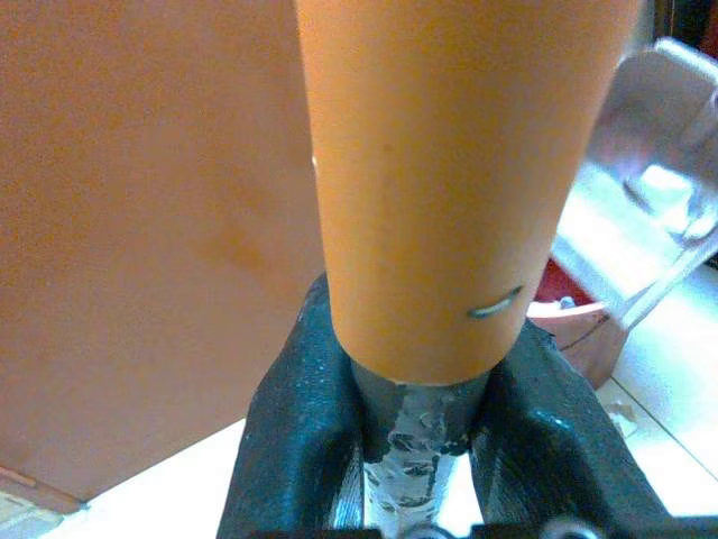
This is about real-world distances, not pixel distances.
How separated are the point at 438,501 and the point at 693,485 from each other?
0.799 meters

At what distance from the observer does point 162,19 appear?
0.464 m

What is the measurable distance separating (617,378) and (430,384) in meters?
0.861

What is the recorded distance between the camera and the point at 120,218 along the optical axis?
0.567 m

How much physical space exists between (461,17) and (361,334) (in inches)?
1.47

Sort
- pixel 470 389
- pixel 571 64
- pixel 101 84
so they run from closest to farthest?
pixel 571 64 < pixel 470 389 < pixel 101 84

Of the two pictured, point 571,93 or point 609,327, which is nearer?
point 571,93

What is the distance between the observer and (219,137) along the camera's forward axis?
1.820 feet

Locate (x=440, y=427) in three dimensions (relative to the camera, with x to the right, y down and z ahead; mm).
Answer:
(12, 24, 69)

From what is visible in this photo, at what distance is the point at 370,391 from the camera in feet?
0.215

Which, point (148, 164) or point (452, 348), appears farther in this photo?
point (148, 164)

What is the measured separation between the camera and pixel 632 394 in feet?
2.511

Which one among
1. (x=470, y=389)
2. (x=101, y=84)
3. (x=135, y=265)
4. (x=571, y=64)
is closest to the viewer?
(x=571, y=64)

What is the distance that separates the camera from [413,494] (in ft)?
0.283

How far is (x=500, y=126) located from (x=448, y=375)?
3.2 cm

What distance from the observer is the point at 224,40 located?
0.496 metres

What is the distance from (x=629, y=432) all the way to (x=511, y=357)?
32.20 inches

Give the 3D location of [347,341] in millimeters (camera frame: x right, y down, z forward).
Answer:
(-2, 10, 63)

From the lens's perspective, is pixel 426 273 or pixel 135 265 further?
pixel 135 265

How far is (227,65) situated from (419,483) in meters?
0.530

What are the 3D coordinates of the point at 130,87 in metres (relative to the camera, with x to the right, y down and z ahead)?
(-0.249, -0.195, 0.488)

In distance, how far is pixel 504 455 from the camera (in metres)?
0.065

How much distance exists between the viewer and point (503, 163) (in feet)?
0.162
